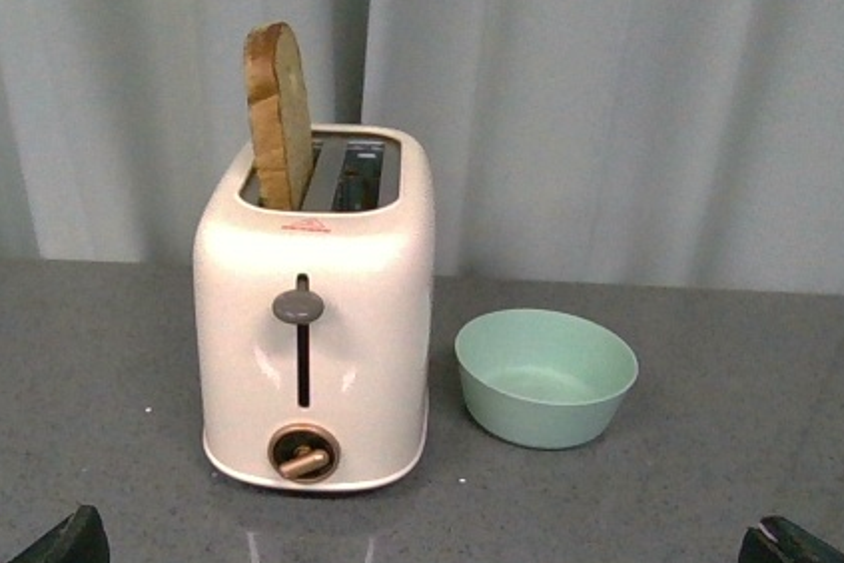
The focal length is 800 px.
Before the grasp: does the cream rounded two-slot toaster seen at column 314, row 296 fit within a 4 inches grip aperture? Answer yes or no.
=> no
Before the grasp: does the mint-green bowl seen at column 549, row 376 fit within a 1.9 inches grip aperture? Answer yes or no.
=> no
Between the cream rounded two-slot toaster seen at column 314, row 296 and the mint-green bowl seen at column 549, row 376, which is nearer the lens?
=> cream rounded two-slot toaster
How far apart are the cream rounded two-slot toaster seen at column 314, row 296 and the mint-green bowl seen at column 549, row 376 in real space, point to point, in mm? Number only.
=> 255
